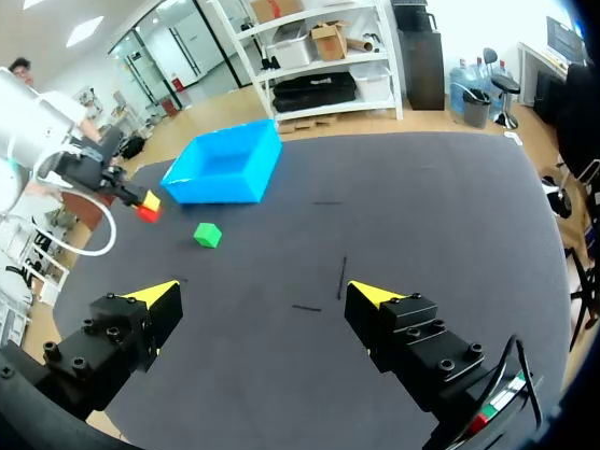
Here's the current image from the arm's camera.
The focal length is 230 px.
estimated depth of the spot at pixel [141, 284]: 36 cm
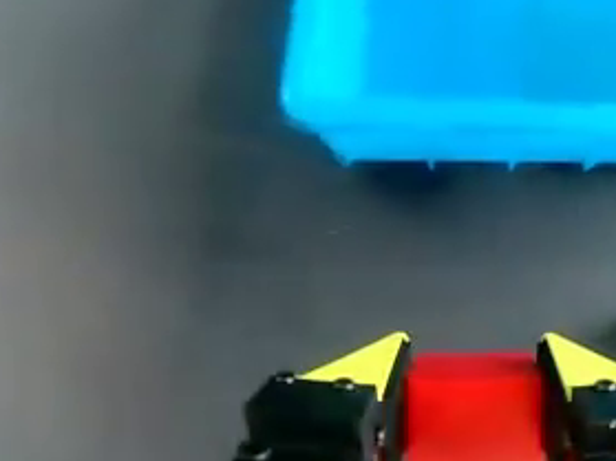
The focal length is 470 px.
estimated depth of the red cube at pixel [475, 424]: 9 cm
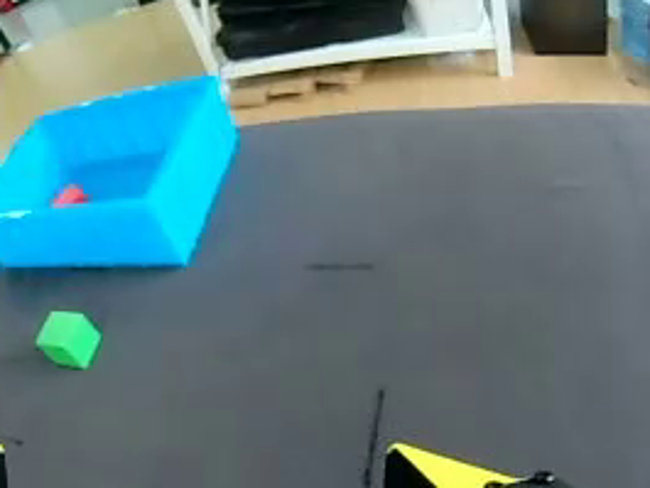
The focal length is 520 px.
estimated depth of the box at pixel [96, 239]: 38 cm
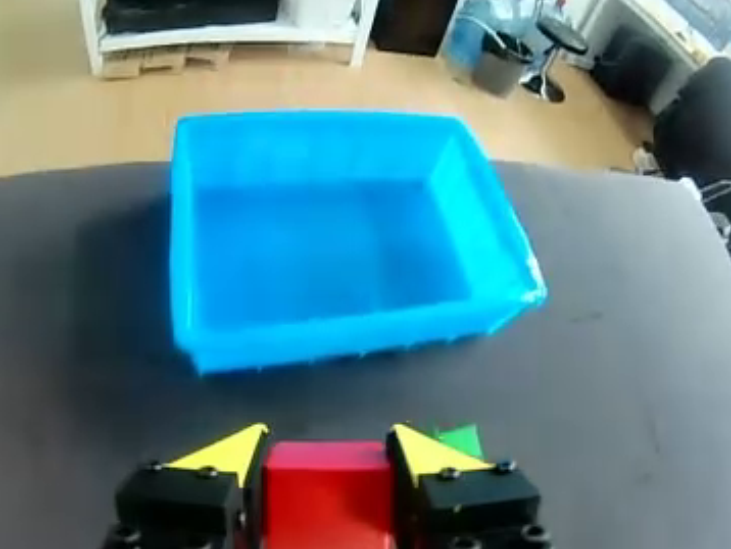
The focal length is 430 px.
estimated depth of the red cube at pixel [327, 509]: 9 cm
